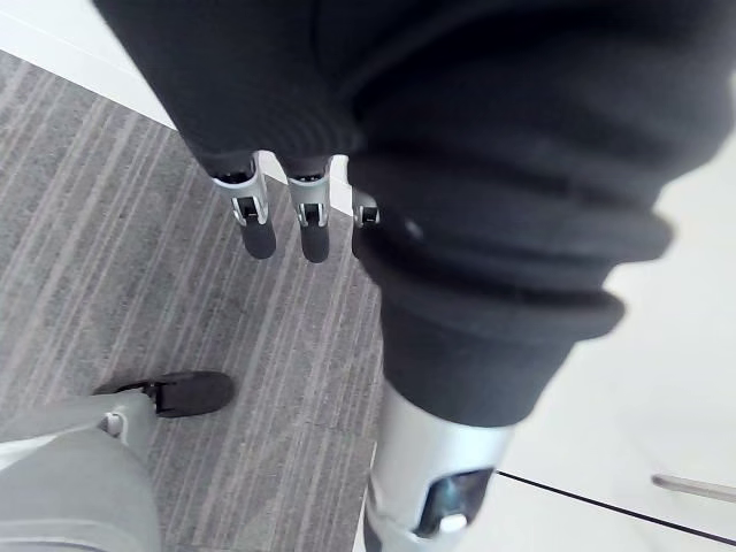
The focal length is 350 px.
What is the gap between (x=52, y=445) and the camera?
9.02 inches

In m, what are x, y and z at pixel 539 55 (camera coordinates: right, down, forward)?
(0.024, -0.034, 0.052)

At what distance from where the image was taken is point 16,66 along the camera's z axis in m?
0.504

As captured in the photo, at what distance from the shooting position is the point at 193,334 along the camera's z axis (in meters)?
0.556

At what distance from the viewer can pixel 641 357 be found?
0.970 ft

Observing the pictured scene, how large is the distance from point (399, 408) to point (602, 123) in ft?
0.208

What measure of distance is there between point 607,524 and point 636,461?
5.6 centimetres

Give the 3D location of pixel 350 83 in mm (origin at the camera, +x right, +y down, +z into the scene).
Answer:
(-5, -37, 64)

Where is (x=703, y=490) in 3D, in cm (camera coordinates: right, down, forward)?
(22.2, 13.9, 23.2)

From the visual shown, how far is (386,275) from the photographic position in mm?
70

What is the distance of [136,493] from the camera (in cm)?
22.4

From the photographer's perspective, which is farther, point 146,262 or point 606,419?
point 146,262

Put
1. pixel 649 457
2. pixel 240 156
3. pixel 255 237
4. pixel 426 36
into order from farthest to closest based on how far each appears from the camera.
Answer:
pixel 649 457 → pixel 255 237 → pixel 240 156 → pixel 426 36

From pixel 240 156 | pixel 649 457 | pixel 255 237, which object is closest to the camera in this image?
pixel 240 156

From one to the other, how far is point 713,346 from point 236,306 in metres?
0.589

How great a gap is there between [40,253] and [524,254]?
0.659 meters

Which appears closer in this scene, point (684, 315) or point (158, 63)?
point (158, 63)

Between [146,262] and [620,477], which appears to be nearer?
[620,477]

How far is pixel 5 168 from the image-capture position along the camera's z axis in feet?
1.587

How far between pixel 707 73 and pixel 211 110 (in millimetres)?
89

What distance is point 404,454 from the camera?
7.2cm

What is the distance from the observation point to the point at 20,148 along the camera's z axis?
49.5 cm

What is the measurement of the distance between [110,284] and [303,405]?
351 millimetres
